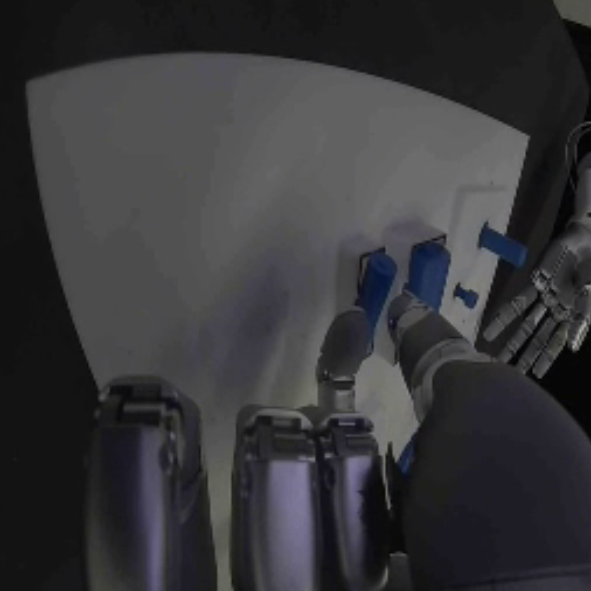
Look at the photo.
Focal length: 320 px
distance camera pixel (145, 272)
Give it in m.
Roughly 0.106m
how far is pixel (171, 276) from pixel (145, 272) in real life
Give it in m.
Roughly 0.010m
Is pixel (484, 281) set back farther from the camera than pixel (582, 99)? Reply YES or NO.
NO
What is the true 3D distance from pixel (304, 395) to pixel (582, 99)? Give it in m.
Roughly 0.693m
